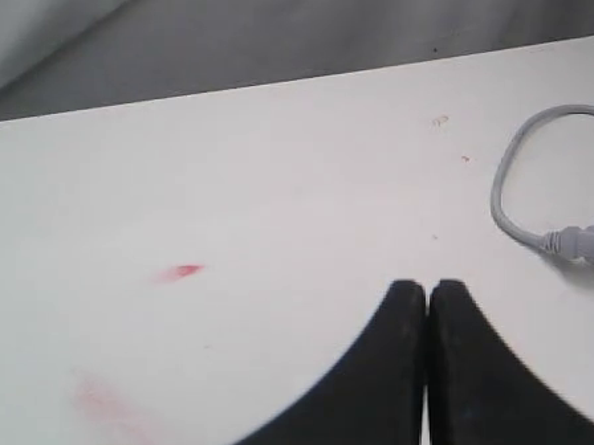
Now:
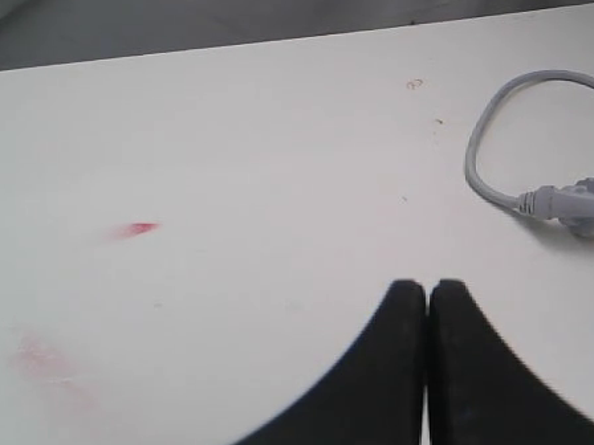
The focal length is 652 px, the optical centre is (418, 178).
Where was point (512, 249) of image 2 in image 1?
[539, 287]
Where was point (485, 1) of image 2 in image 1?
[506, 29]
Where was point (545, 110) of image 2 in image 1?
[568, 145]
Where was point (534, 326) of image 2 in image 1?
[563, 365]
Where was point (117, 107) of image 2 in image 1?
[158, 150]
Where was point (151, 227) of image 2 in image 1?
[197, 269]
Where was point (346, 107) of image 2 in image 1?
[375, 146]
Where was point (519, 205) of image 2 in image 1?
[545, 244]
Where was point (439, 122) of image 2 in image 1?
[465, 159]
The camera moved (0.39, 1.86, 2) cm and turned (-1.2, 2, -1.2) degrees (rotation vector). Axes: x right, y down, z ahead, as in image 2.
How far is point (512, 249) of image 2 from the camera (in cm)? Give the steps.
Same point in image 1: (539, 287)
Lens distortion: small
With the camera's turn undone = (539, 287) rotated by (1.2, -2, 1.2) degrees = (513, 275)
Shift in y = 275 - 249 = 26 px
Pixels from centre = 275 - 178 = 97 px
Depth = (focal length × move down - pixels from centre × move ahead) / shift = (652 × 1.86 - 97 × 2) / 26 = (1212.72 - 194) / 26 = 1018.72 / 26 = 39.2 cm
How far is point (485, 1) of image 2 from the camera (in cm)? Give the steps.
Same point in image 1: (506, 29)
Lens distortion: small
With the camera's turn undone = (506, 29) rotated by (1.2, -2, 1.2) degrees = (487, 17)
Shift in y = 17 - 1 = 16 px
Pixels from centre = 17 - 178 = -161 px
Depth = (focal length × move down - pixels from centre × move ahead) / shift = (652 × 1.86 - (-161) × 2) / 16 = (1212.72 - (-322)) / 16 = 1534.72 / 16 = 95.9 cm
